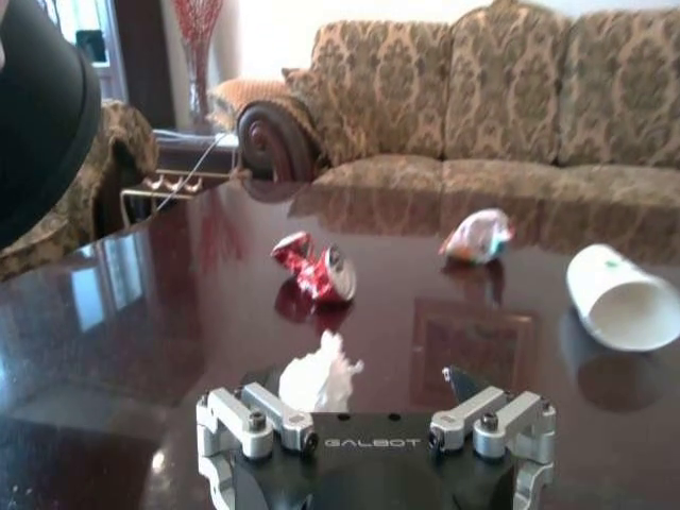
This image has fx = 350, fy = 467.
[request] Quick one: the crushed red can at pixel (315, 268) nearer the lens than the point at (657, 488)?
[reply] No.
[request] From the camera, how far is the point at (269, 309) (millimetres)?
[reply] About 415 mm from the camera.
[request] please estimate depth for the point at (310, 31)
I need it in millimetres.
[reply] 2173 mm, roughly.
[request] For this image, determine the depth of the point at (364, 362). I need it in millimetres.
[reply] I'd estimate 332 mm.
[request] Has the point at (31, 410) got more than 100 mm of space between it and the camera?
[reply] Yes.
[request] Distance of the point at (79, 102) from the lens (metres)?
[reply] Around 0.344 m.
